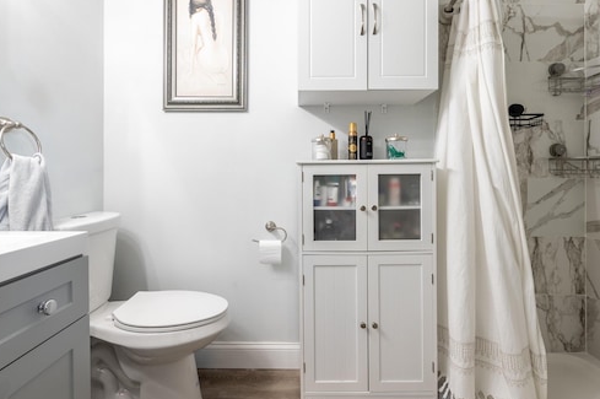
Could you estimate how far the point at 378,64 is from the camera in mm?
1603

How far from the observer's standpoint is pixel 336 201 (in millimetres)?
1606

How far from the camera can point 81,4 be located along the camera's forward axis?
1.74 metres

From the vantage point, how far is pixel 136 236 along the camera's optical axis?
1981 mm

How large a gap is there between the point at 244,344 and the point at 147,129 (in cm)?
130

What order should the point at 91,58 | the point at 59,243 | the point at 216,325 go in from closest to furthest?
1. the point at 59,243
2. the point at 216,325
3. the point at 91,58

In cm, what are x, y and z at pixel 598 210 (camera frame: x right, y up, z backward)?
(151, -5, -182)

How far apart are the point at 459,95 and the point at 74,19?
6.22ft

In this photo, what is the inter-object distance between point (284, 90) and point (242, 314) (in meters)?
1.26

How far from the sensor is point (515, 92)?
189 cm

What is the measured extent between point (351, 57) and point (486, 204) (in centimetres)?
87

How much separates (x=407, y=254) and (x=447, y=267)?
19 cm

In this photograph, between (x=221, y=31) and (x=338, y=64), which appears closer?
(x=338, y=64)

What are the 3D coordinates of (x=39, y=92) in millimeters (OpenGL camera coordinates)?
(-1148, 473, -1528)

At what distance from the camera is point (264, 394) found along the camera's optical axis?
1788 millimetres

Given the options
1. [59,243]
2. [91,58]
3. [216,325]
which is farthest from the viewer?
[91,58]

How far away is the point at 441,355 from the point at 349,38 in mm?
1523

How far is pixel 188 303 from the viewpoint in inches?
63.2

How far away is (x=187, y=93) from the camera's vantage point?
192 cm

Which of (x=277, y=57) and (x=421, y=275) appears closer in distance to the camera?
(x=421, y=275)

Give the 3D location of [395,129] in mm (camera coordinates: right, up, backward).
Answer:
(523, 386, -1930)

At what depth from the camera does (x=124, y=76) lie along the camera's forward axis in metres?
1.93

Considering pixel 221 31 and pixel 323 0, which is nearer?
pixel 323 0
